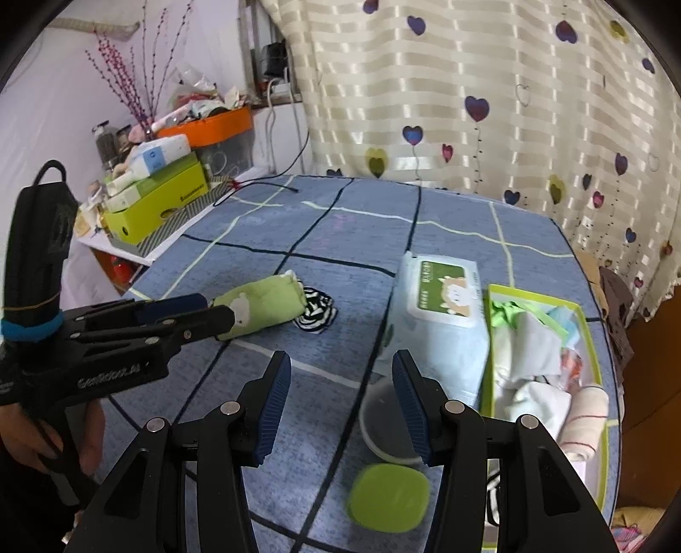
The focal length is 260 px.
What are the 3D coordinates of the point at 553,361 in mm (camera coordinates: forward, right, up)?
(171, 193, -66)

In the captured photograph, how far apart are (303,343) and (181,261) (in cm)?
29.1

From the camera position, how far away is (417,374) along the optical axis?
9.7 centimetres

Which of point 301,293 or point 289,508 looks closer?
point 289,508

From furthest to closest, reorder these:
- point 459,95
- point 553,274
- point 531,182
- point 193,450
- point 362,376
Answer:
point 531,182 > point 459,95 > point 553,274 > point 362,376 > point 193,450

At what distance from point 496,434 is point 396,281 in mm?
236

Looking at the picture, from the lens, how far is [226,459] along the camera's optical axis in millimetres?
54

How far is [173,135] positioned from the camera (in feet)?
1.693

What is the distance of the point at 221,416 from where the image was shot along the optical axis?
71mm

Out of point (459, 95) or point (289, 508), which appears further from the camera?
point (459, 95)

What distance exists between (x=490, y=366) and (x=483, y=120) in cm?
55.8

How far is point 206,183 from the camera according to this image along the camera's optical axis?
25.07 inches

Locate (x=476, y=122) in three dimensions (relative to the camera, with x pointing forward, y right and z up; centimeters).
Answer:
(46.2, 32.4, 39.3)

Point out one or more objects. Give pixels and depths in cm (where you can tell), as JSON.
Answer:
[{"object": "black-and-white striped sock", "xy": [317, 313], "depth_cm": 27.5}, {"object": "orange bin", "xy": [213, 128], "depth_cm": 52.8}, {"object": "green box", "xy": [597, 362]}, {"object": "clear round tub", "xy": [383, 421]}, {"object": "white rabbit", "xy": [240, 309], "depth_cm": 27.6}]

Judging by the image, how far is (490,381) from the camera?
199 mm

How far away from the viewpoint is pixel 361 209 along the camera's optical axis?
47.5 centimetres

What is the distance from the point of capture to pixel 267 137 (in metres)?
0.693

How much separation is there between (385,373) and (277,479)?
13.5cm
